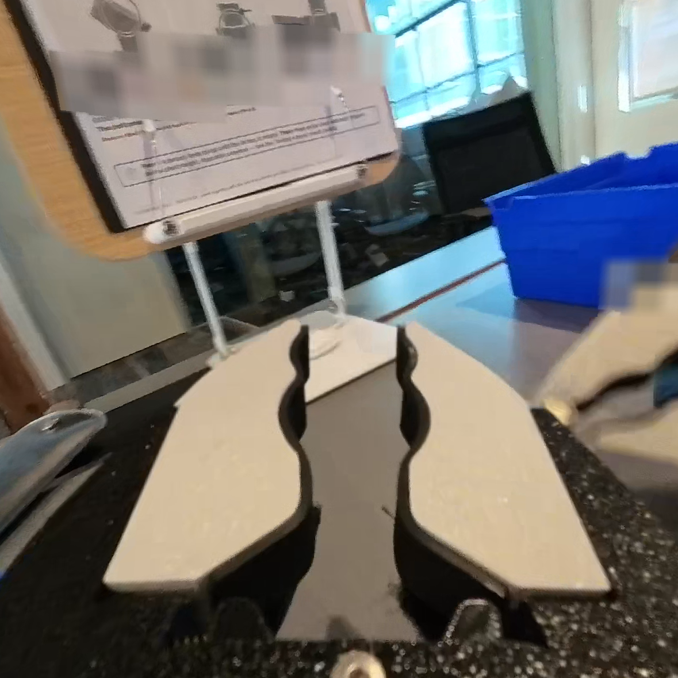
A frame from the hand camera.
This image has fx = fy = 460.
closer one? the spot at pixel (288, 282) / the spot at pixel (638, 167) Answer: The spot at pixel (638, 167) is closer.
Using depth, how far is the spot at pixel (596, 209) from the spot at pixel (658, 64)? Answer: Close to 4.439m.
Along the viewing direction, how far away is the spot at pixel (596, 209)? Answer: Roughly 0.354m from the viewpoint.
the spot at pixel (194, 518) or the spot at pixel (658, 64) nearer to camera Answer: The spot at pixel (194, 518).
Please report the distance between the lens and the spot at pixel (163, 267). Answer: It's 3.741m away.
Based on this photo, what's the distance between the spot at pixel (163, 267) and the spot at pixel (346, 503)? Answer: Straight line: 3.811m.
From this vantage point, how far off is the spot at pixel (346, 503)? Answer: Close to 0.255m.
